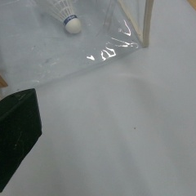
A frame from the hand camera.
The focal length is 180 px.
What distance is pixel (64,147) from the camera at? Estimated at 24.1cm.
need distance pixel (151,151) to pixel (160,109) approx 6.1cm
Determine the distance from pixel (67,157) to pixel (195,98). It comes to 19.9cm.
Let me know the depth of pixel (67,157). Pixel (67,157) sits about 23.6cm away.
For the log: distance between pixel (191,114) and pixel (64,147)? I get 18.2cm.
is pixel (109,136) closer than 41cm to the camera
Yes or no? yes
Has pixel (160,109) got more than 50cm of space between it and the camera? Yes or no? no
